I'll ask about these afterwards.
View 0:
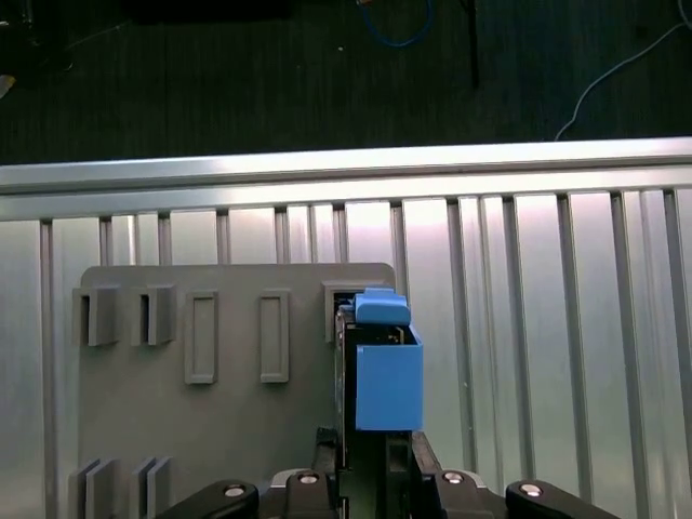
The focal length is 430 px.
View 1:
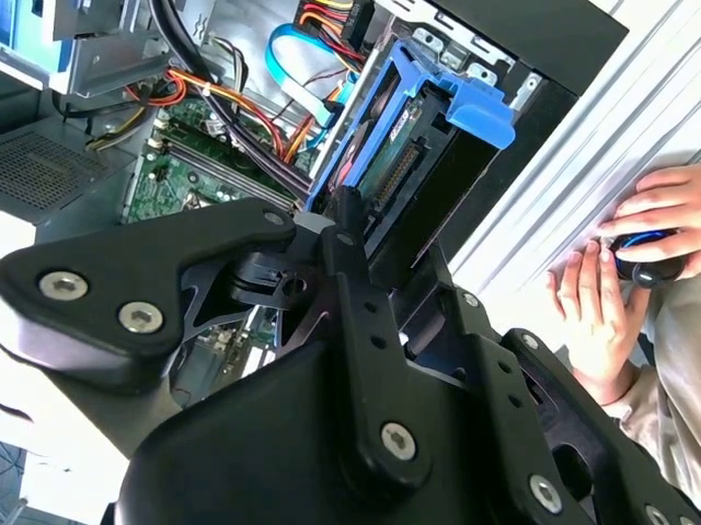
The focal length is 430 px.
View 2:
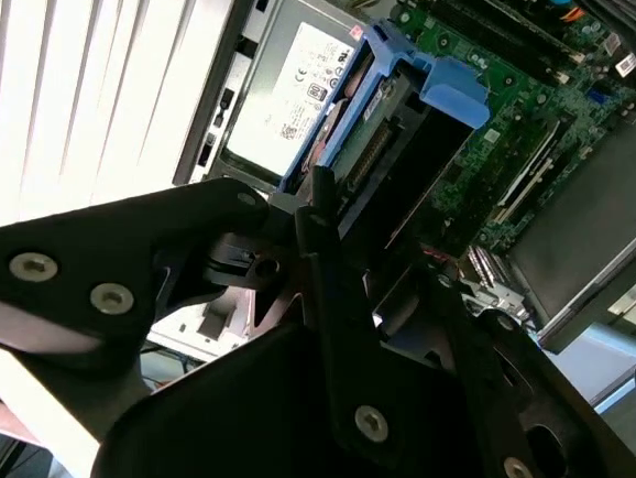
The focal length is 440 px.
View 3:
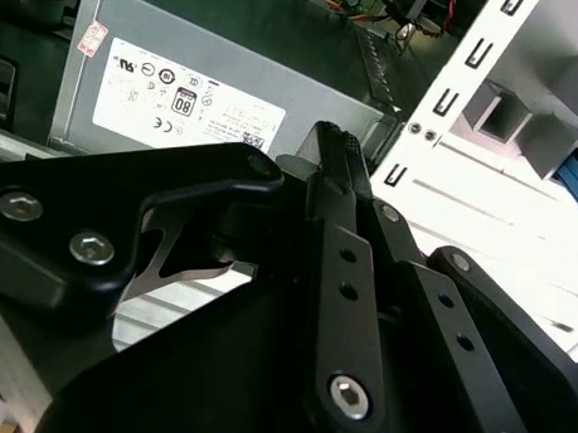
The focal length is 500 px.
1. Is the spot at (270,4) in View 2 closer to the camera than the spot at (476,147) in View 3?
Yes
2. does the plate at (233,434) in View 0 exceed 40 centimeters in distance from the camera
No
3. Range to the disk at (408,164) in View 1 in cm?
13.2 centimeters
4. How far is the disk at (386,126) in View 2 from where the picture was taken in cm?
12.9 centimeters
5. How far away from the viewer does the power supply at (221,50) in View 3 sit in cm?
20.0 centimeters
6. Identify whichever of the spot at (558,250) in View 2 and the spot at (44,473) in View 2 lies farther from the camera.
The spot at (44,473) in View 2
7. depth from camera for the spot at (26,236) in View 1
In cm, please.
30.7 centimeters
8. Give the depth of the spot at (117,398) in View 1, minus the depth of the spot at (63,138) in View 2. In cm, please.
-42.2 centimeters
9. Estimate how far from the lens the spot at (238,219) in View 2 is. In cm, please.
10.3 centimeters
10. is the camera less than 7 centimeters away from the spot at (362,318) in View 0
No
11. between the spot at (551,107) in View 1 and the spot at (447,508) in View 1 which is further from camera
The spot at (551,107) in View 1
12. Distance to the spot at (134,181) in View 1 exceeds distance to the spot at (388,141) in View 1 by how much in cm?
29.8 centimeters
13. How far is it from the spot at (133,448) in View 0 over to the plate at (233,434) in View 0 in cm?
6.3 centimeters
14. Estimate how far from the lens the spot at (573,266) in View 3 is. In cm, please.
46.4 centimeters
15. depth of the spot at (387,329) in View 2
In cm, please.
12.6 centimeters
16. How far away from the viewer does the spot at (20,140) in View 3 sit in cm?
22.0 centimeters
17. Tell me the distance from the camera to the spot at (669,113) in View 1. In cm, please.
38.7 centimeters
